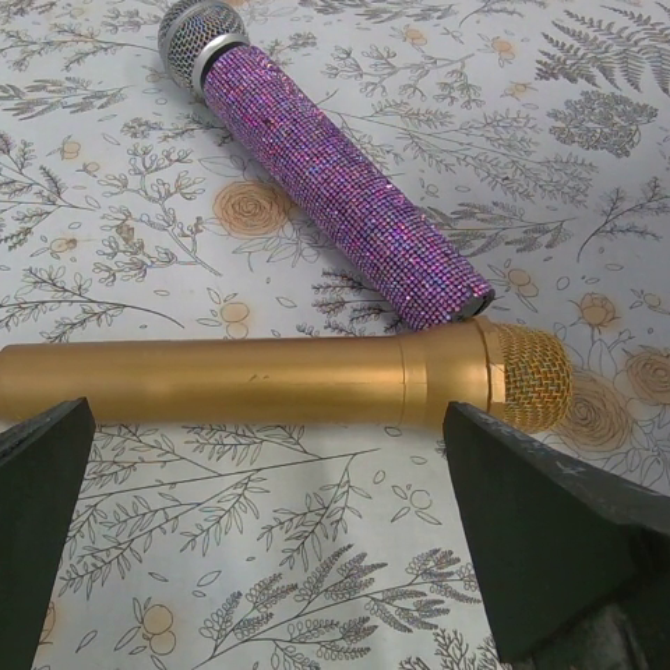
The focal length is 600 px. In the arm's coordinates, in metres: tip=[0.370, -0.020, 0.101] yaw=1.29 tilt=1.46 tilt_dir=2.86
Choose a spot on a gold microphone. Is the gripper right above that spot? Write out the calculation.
Gold microphone: pixel (494, 366)
Spot straight below the gripper: (261, 525)
Offset right in the picture ≈ 0.081 m
Offset up in the picture ≈ 0.042 m
Picture right, in the arm's axes = (cos(yaw), sin(yaw)) = (cos(1.29), sin(1.29)) = (0.277, 0.961)
Picture up, in the arm's axes = (-sin(yaw), cos(yaw)) = (-0.961, 0.277)
Move = offset right · picture right + offset up · picture up = 0.081 · (0.277, 0.961) + 0.042 · (-0.961, 0.277) = (-0.018, 0.089) m
Target = tip + move = (0.370, -0.020) + (-0.018, 0.089) = (0.352, 0.069) m
Length of the move = √((-0.018)² + 0.089²) = 0.091 m
Lined up (within 0.02 m)? 0.091 ≥ 0.02, so no
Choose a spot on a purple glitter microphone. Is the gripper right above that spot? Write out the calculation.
Purple glitter microphone: pixel (437, 292)
Spot straight below the gripper: (261, 525)
Offset right in the picture ≈ 0.070 m
Offset up in the picture ≈ 0.085 m
Picture right, in the arm's axes = (cos(yaw), sin(yaw)) = (cos(1.29), sin(1.29)) = (0.277, 0.961)
Picture up, in the arm's axes = (-sin(yaw), cos(yaw)) = (-0.961, 0.277)
Move = offset right · picture right + offset up · picture up = 0.070 · (0.277, 0.961) + 0.085 · (-0.961, 0.277) = (-0.062, 0.091) m
Target = tip + move = (0.370, -0.020) + (-0.062, 0.091) = (0.308, 0.071) m
Length of the move = √((-0.062)² + 0.091²) = 0.110 m
Lined up (within 0.02 m)? 0.110 ≥ 0.02, so no
